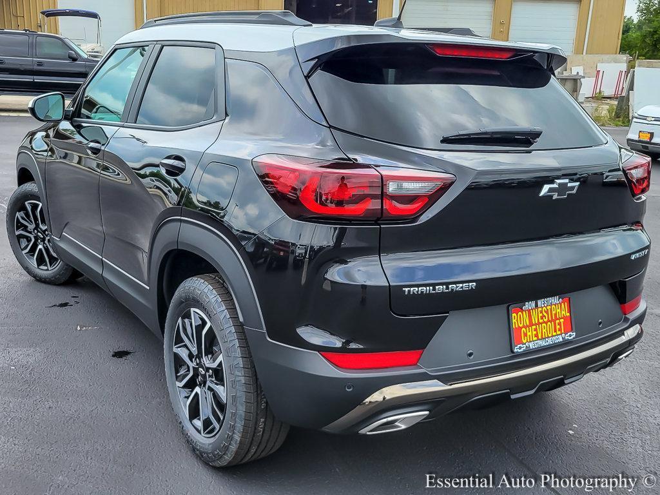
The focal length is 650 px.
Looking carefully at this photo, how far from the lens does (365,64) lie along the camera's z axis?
2.41 metres

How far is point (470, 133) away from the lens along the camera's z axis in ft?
7.79

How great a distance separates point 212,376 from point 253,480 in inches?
17.9

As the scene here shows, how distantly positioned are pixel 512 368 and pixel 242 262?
1.04m

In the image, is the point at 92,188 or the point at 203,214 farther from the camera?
the point at 92,188

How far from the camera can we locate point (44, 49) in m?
16.5

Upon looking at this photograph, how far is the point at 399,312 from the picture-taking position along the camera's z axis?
216cm

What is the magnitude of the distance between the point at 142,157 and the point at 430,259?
1550mm

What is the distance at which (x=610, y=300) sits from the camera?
2.68 meters

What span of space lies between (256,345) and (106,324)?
86.5 inches

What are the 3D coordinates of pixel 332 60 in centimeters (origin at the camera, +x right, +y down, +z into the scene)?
(1, -69, 241)

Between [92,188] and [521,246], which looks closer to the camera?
[521,246]

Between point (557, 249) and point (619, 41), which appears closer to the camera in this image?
point (557, 249)

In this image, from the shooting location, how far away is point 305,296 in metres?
2.18

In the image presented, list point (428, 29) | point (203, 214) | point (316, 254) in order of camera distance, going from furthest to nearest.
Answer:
point (428, 29) > point (203, 214) > point (316, 254)

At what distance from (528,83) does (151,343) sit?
8.41ft

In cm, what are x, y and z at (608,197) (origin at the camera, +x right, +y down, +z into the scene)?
(111, -20, 259)

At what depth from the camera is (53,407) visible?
3.17 metres

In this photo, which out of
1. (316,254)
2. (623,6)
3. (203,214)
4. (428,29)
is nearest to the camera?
(316,254)

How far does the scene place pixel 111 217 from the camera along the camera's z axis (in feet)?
11.2

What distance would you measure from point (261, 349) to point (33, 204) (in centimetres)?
308

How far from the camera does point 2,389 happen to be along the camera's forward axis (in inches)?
131

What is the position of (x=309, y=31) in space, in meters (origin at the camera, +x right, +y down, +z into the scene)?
(-0.09, -0.88, 2.66)
